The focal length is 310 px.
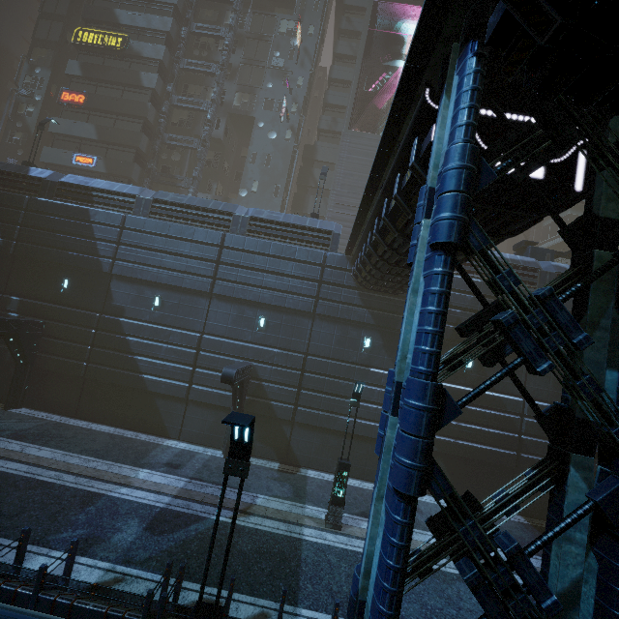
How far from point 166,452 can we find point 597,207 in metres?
17.9

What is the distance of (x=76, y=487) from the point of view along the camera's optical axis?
11.2 m

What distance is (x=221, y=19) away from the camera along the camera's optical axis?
3319cm

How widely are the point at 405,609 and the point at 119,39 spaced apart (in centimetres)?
4534

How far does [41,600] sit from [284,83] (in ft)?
130

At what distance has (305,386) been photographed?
1694 cm

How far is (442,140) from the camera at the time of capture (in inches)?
191

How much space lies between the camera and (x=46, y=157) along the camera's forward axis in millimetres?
28953

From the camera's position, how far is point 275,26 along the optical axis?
32875 mm

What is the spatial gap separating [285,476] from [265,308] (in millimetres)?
8753

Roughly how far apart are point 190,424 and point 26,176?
18.1m

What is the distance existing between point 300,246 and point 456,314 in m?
9.62

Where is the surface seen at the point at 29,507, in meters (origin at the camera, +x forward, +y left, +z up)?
(9.76, 8.83, -6.24)

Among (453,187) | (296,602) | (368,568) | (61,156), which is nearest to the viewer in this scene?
(453,187)

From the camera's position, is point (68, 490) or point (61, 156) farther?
point (61, 156)

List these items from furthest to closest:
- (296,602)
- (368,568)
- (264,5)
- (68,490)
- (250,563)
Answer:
(264,5) → (68,490) → (250,563) → (296,602) → (368,568)

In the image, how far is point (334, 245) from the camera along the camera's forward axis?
59.4 ft

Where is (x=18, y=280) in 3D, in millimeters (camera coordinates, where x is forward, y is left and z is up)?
(18125, 17021, 1728)

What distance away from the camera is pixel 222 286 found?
1758 centimetres

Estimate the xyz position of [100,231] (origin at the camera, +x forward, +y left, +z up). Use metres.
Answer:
(18.06, 12.22, 4.54)

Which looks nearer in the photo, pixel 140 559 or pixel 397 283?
pixel 140 559

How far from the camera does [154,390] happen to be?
1711 centimetres

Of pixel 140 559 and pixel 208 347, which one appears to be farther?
pixel 208 347
